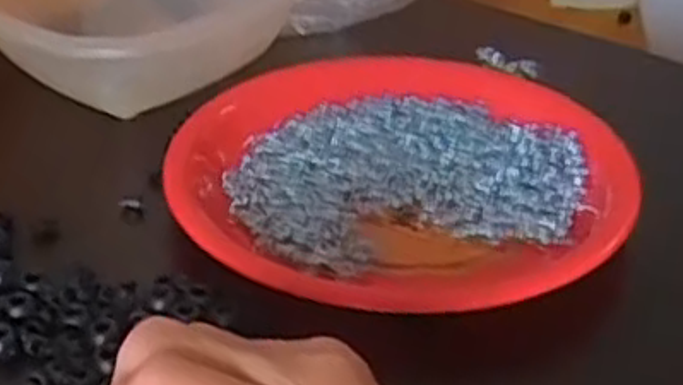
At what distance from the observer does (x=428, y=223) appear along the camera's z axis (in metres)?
0.493

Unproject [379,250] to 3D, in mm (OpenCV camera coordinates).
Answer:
(18, 28, 472)

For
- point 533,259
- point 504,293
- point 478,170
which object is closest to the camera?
point 504,293

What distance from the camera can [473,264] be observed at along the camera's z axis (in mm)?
462

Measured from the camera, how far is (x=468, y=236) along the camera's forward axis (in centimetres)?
48.3

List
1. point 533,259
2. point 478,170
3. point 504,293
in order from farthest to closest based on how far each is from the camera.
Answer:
point 478,170, point 533,259, point 504,293

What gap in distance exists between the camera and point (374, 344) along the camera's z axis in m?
0.417

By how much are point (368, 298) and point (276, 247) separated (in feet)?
0.226

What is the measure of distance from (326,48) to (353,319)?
0.314 meters

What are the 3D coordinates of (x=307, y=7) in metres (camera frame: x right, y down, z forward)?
(-0.024, -0.130, 0.690)

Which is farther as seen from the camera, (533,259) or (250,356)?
(533,259)

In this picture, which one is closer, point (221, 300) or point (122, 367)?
point (122, 367)

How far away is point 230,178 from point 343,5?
0.219 metres

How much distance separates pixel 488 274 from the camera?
0.452m

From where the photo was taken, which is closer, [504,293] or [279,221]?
[504,293]

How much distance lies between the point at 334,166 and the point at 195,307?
5.22 inches

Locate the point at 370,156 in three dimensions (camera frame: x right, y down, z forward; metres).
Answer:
(0.016, -0.019, 0.532)

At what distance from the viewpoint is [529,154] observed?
535 millimetres

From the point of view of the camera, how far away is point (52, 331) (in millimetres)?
416

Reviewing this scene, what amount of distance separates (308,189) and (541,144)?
132 mm

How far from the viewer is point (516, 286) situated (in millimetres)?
431

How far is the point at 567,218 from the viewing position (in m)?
0.488

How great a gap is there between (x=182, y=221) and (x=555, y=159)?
20.2 centimetres
